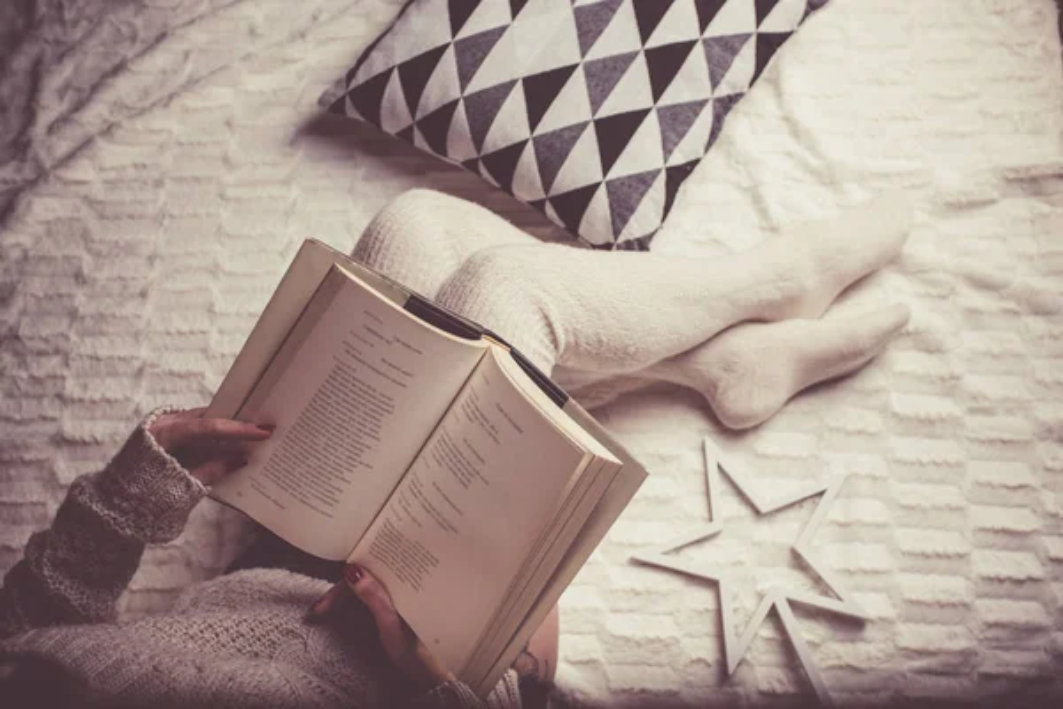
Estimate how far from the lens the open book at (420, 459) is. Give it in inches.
That's 31.9 in.
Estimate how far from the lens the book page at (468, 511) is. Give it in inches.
That's 30.5 in.
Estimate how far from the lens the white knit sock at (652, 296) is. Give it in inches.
That's 38.6 in.
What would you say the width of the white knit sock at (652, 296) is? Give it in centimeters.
Maybe 10.7 cm.
